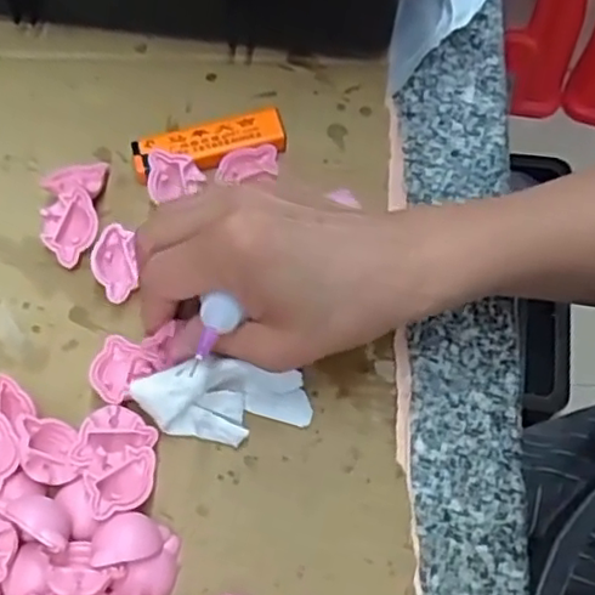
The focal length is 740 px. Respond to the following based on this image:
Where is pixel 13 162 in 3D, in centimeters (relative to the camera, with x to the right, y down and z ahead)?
(-15.4, -7.3, 40.1)

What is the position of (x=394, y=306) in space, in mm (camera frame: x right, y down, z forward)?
(38, 4, 300)

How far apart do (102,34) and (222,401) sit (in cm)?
24.3

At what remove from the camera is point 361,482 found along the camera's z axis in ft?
1.075

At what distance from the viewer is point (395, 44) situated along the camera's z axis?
0.441 meters

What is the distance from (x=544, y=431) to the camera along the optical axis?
0.464m

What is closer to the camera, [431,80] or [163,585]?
[163,585]

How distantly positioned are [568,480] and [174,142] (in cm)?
28.5

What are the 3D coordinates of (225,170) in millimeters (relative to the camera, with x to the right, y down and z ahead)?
(-37, -64, 384)

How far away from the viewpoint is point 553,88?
1.395 m

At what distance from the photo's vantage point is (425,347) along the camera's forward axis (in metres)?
0.361

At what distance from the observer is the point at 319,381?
0.346m

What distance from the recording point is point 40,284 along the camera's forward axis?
36.8 centimetres

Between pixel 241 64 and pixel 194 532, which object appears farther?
pixel 241 64

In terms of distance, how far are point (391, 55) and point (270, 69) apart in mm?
70

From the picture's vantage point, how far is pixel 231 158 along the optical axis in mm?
389

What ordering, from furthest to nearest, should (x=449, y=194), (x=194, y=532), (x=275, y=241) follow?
1. (x=449, y=194)
2. (x=194, y=532)
3. (x=275, y=241)

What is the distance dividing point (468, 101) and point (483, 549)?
248 millimetres

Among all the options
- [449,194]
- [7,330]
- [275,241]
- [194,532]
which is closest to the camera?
[275,241]

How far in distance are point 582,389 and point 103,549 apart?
0.992 m

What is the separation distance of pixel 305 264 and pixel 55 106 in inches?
8.33

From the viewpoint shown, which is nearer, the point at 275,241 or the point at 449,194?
the point at 275,241

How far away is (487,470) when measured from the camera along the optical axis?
1.096ft
